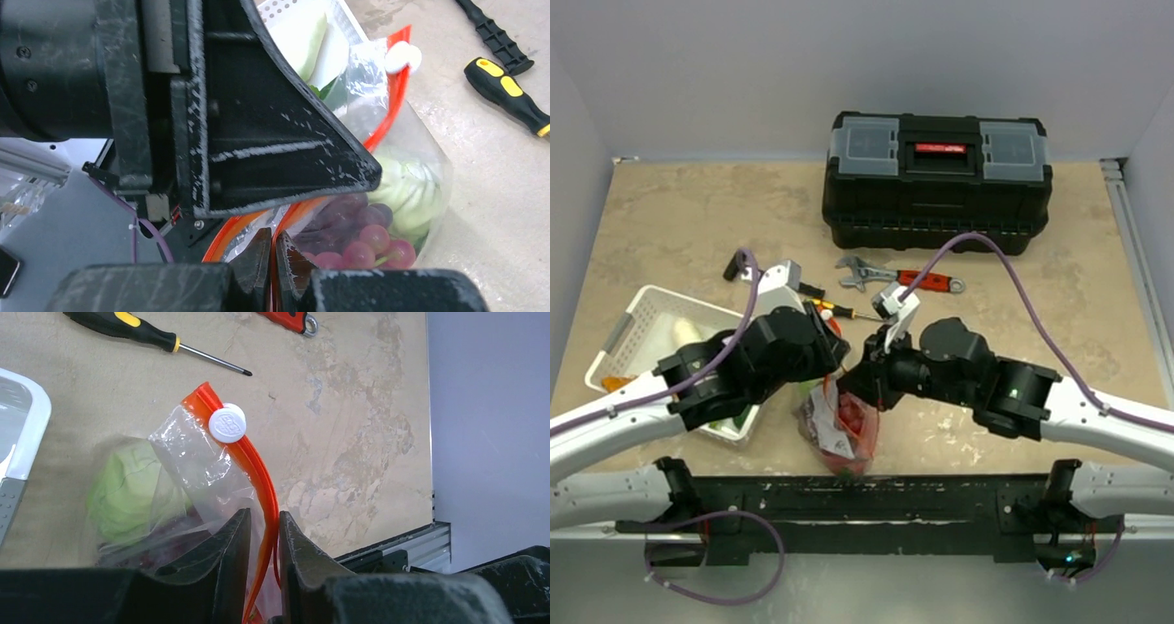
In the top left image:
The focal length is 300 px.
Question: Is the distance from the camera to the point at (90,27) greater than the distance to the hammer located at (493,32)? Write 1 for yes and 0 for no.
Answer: 0

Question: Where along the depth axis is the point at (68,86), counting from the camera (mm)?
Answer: around 94 millimetres

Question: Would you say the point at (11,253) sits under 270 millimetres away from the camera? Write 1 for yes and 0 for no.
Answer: 0

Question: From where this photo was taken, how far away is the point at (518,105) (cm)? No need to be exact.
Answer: around 28 centimetres

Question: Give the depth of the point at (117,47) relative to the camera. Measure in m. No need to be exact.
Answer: around 0.08 metres

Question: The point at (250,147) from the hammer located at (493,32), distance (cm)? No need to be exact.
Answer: around 36 centimetres

